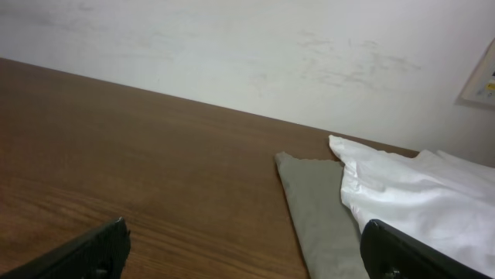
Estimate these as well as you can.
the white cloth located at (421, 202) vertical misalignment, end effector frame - down 165 mm
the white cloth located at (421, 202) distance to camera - 364 mm
